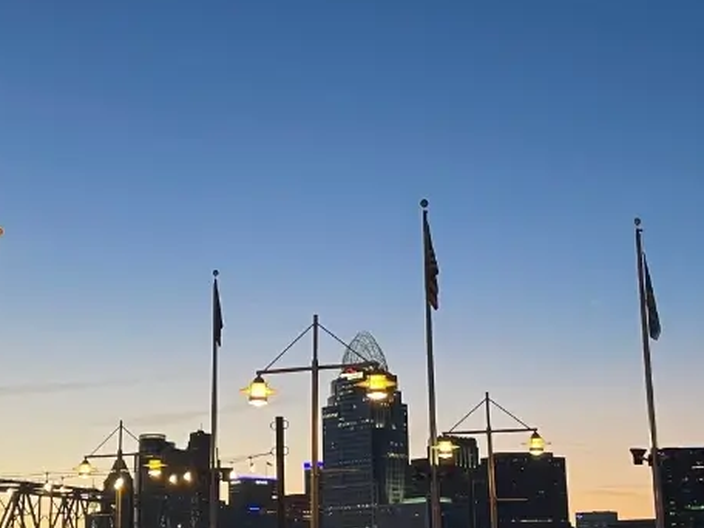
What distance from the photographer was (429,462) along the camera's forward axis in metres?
31.5

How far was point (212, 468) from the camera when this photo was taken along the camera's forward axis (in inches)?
1540

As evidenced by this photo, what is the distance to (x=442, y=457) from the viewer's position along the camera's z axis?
31516mm

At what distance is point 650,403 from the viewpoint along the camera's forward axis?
99.5 ft

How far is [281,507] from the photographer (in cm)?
1983

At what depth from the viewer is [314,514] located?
19531 mm

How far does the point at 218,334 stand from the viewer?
38.1m

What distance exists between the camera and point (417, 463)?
35.6 meters
